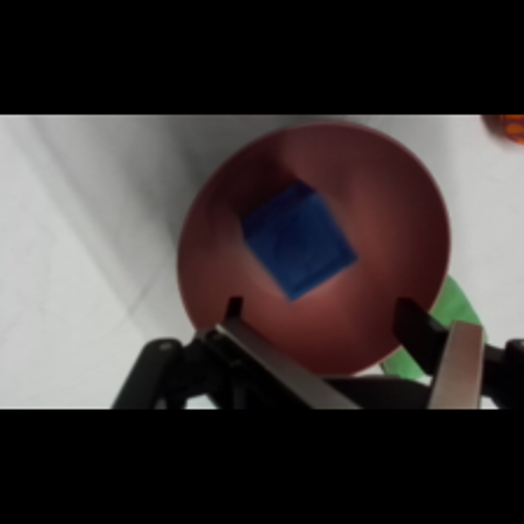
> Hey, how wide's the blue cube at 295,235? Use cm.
5.2 cm
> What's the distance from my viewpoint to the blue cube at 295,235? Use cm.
18.0 cm
